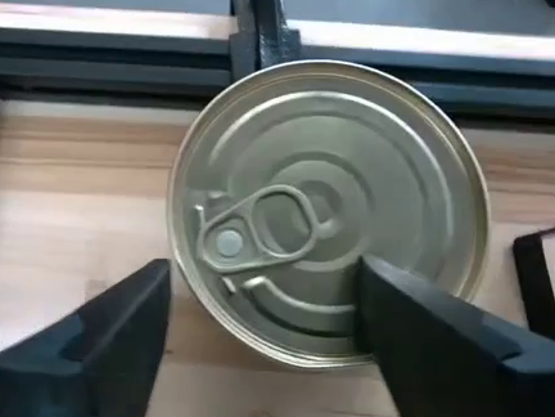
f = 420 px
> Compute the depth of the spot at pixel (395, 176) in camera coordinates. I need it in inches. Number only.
4.6
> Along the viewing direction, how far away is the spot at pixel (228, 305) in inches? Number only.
4.0
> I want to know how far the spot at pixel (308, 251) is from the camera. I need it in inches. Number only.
4.3
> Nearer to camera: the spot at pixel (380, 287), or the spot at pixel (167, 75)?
spot at pixel (380, 287)
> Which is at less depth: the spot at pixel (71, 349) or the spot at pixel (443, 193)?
spot at pixel (71, 349)
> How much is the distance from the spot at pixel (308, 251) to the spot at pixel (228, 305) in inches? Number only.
1.0
